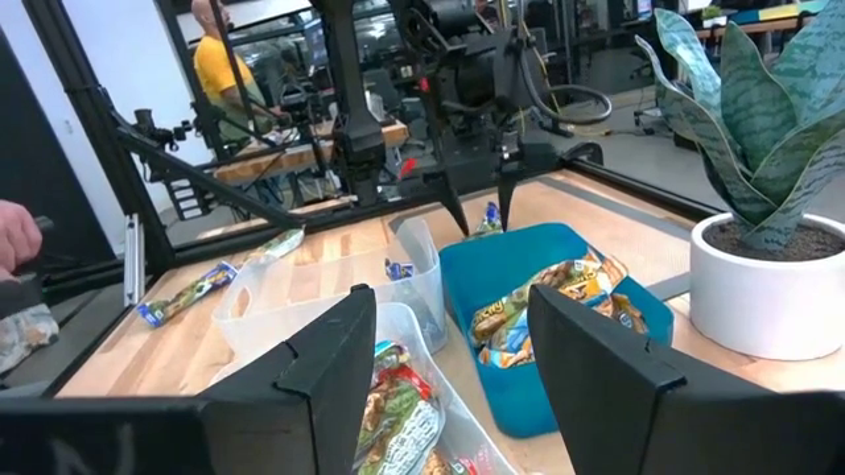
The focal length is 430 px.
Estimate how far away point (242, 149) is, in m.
1.901
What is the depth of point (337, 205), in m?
0.798
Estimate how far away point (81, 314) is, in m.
0.644
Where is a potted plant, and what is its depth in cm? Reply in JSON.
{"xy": [761, 116], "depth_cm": 26.6}
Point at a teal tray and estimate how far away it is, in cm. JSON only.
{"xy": [489, 264], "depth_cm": 41.5}
